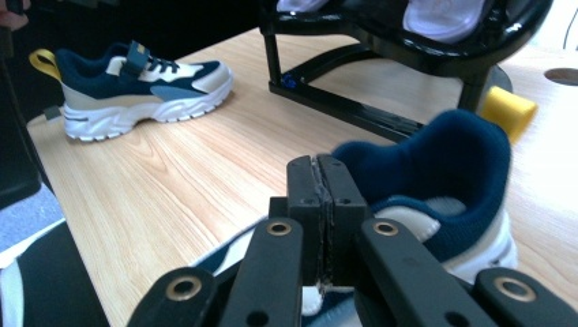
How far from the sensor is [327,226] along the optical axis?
0.08 meters

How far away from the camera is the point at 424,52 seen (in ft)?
0.73

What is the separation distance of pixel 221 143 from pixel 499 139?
0.882 ft

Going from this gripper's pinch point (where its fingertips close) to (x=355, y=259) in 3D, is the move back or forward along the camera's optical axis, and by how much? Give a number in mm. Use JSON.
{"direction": "back", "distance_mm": 37}

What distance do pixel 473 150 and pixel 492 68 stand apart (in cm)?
11.4

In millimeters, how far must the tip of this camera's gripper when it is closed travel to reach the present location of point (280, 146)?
213

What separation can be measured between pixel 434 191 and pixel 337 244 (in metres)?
0.12

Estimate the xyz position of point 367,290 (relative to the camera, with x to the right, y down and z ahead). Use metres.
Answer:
(0.018, 0.029, 0.068)

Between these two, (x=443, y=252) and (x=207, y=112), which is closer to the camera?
(x=443, y=252)

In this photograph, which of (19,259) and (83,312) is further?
(19,259)

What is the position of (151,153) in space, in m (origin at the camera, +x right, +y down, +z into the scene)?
(-0.159, -0.011, 0.345)

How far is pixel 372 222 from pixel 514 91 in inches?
15.01

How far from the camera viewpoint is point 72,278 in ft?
0.97

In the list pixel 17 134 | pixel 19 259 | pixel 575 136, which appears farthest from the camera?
pixel 17 134

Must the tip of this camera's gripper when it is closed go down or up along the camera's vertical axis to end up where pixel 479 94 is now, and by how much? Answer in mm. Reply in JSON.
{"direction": "up", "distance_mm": 60}

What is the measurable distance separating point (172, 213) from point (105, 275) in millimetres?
69

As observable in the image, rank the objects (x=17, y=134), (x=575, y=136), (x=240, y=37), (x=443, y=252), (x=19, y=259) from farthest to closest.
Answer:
(x=240, y=37) > (x=17, y=134) > (x=19, y=259) > (x=575, y=136) > (x=443, y=252)

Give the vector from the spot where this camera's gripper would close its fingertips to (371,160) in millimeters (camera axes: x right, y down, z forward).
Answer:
(40, -8, 63)

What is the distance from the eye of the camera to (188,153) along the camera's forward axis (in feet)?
1.10

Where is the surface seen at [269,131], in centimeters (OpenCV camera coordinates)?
(-2.2, -3.7, 34.8)

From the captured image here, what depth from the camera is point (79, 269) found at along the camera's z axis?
300 millimetres

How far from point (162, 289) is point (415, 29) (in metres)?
0.25

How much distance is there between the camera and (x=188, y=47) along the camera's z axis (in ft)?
3.98

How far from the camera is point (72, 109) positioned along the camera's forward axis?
0.36 metres

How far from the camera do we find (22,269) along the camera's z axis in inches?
12.28

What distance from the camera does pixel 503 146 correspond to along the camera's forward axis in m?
0.14

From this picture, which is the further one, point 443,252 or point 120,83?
point 120,83
